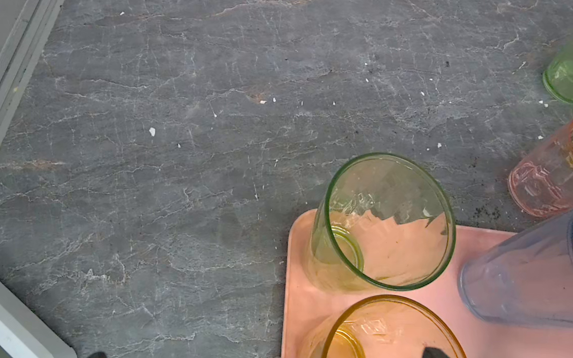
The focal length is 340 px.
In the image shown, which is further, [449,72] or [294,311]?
[449,72]

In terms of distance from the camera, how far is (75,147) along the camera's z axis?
34.9 cm

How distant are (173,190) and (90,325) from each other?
0.136 meters

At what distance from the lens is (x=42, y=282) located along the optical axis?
0.298 metres

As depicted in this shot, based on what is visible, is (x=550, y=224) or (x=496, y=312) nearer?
(x=550, y=224)

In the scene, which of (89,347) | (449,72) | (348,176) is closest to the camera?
(348,176)

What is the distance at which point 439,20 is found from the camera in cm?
49.8

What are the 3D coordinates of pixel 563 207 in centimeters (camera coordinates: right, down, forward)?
(28.7, 2.8, 37.3)

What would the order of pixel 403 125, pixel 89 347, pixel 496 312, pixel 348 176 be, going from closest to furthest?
pixel 348 176 → pixel 89 347 → pixel 496 312 → pixel 403 125

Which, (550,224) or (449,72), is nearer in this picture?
(550,224)

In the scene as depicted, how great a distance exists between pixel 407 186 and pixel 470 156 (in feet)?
0.737

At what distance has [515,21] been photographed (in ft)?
1.706

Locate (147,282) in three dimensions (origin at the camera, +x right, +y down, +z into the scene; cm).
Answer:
(-13.1, 9.0, 31.2)

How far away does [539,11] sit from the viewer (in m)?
0.536

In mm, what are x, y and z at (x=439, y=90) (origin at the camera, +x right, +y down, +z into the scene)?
(195, -107, 450)

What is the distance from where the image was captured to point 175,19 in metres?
0.432

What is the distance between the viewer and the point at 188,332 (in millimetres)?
301

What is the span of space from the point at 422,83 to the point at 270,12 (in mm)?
218

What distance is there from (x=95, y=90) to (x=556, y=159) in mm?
489

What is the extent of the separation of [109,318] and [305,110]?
0.286 meters

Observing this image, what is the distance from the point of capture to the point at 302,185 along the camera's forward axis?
14.63 inches

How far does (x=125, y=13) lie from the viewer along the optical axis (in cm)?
42.5

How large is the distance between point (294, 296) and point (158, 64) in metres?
0.295
